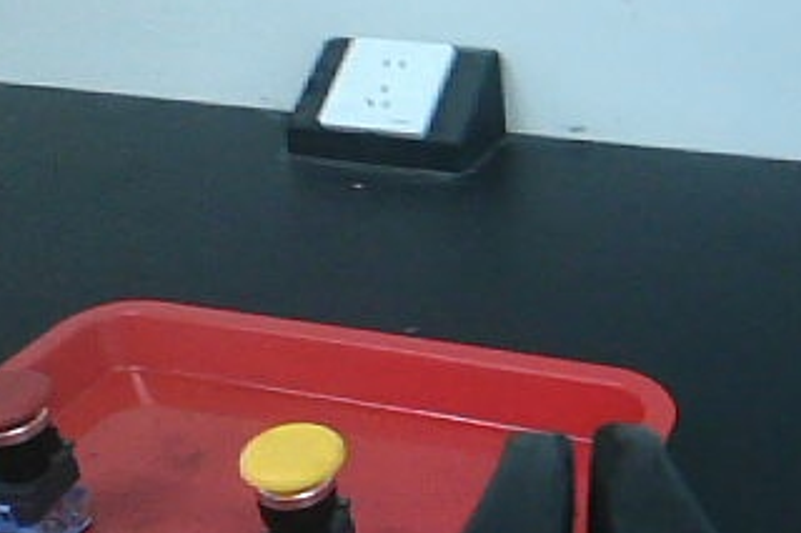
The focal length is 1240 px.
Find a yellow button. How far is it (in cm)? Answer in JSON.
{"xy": [289, 459], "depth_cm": 46.2}
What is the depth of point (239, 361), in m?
0.644
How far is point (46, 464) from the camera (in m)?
0.513
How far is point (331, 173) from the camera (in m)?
0.909
